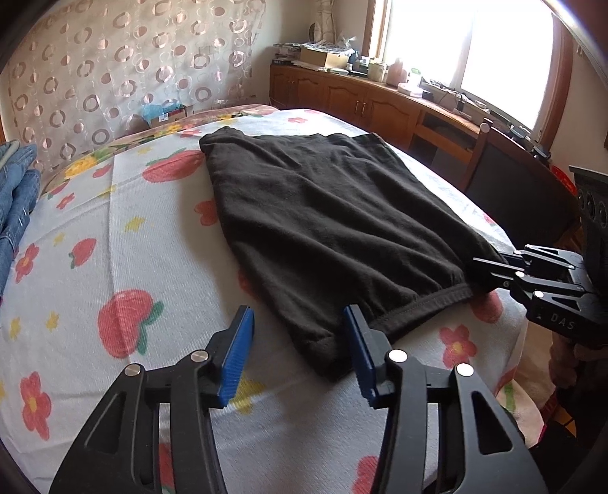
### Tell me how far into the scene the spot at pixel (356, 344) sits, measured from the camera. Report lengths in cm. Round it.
About 9 cm from the camera.

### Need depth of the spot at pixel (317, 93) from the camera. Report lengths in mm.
It's 1390 mm away.

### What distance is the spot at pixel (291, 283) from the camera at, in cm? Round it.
The spot at pixel (291, 283) sits about 13 cm away.

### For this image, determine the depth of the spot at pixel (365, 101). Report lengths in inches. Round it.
Looks like 45 in.

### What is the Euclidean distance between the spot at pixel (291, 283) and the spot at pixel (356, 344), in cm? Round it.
Around 6 cm, point to point.

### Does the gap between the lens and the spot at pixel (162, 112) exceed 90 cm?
Yes

